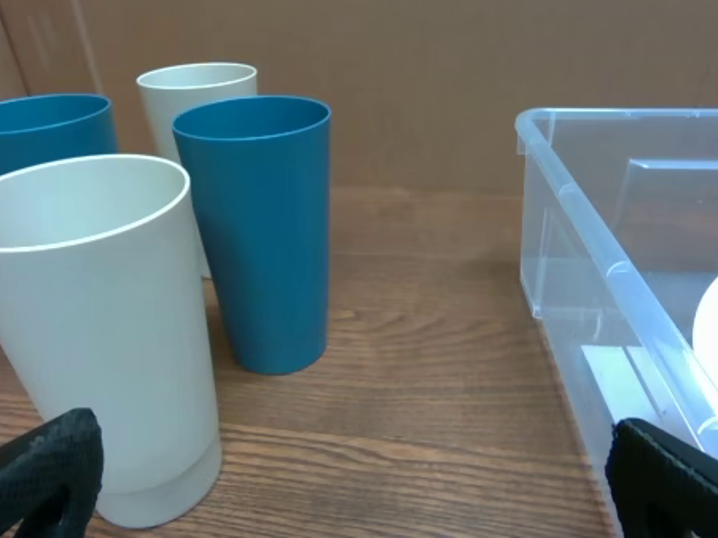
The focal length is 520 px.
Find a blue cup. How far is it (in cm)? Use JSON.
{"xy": [253, 139], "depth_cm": 25.5}
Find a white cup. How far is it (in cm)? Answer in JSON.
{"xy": [94, 355], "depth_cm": 19.2}
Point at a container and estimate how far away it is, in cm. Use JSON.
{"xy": [671, 188], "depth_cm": 40.2}
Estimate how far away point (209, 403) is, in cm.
25.4
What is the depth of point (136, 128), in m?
0.637
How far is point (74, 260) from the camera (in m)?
0.171
